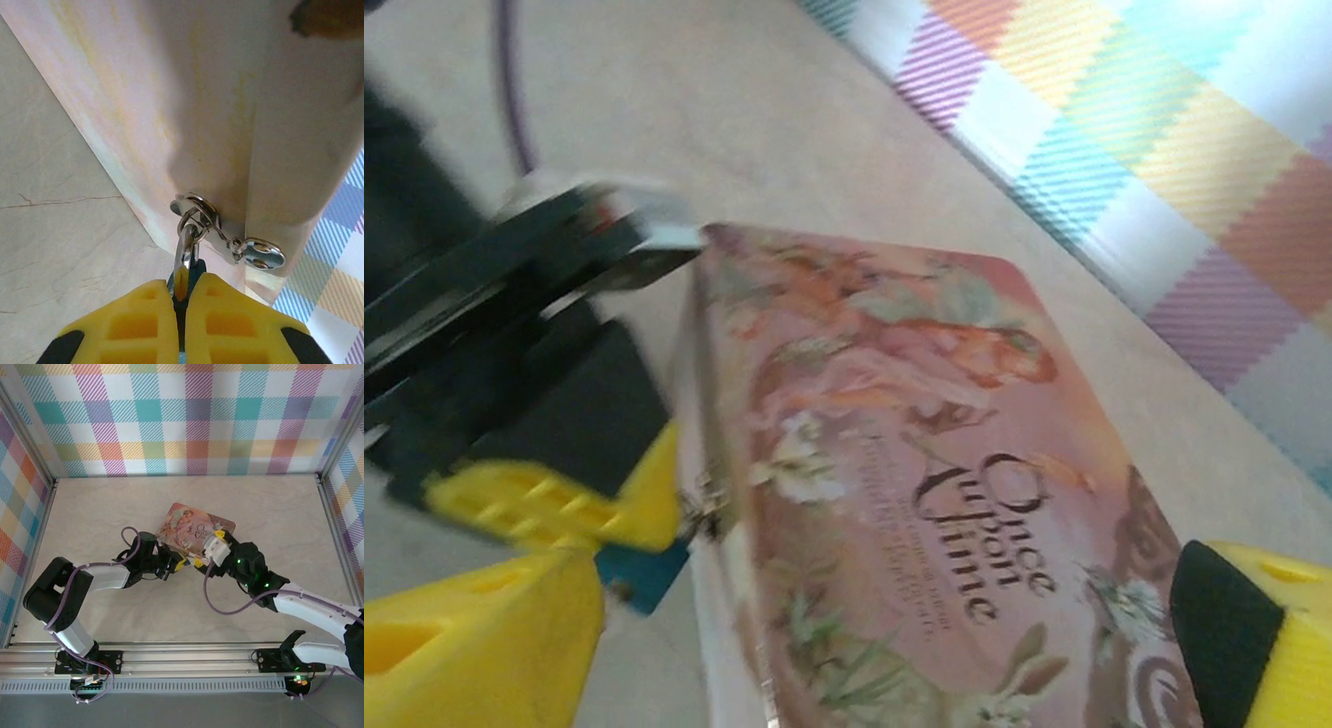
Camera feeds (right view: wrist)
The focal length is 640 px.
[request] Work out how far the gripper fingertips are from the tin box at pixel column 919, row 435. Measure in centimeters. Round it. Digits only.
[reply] 16
